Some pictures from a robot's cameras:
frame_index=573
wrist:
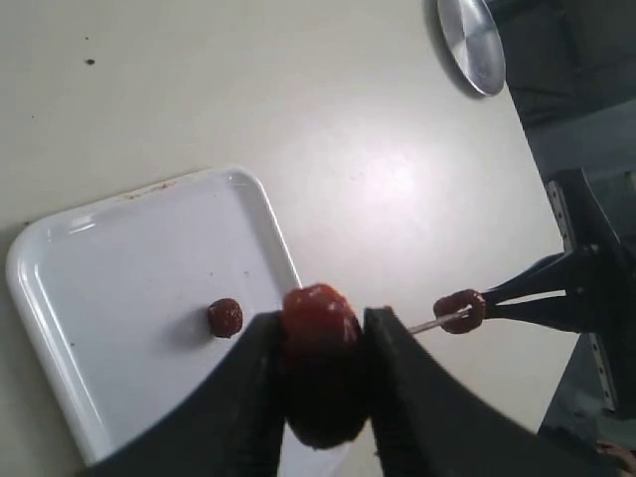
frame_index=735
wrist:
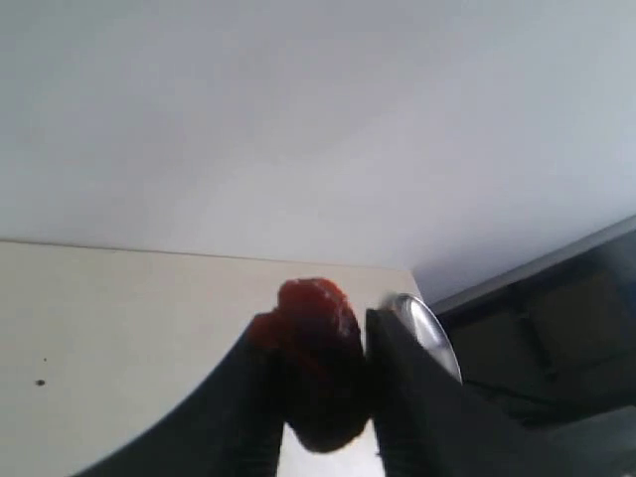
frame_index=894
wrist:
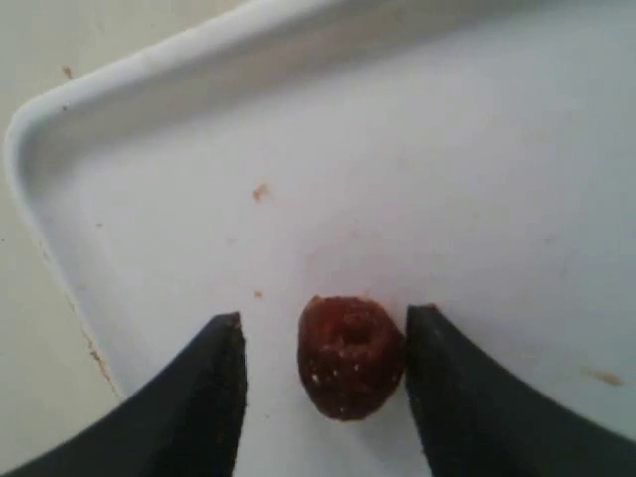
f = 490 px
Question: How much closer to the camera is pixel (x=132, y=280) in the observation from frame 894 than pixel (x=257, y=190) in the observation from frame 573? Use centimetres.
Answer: 23.8

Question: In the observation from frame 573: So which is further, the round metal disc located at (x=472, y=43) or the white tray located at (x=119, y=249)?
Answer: round metal disc

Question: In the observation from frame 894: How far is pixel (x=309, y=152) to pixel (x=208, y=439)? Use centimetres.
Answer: 6.7

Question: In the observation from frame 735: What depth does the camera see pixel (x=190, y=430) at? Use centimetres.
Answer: 7.1

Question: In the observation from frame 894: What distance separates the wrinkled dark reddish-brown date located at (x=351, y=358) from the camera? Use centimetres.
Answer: 11.2

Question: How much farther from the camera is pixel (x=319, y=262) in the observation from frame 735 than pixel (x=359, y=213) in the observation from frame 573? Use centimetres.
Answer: 21.2

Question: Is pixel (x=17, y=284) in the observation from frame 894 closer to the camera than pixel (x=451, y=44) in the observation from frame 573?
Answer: Yes

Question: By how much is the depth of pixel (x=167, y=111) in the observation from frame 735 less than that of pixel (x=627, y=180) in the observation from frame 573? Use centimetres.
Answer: 149.5

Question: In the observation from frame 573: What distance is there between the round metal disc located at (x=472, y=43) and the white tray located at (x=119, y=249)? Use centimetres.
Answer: 67.8

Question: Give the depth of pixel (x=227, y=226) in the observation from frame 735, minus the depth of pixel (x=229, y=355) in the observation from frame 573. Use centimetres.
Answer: 40.5

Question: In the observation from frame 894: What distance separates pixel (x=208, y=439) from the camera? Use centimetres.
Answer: 8.8

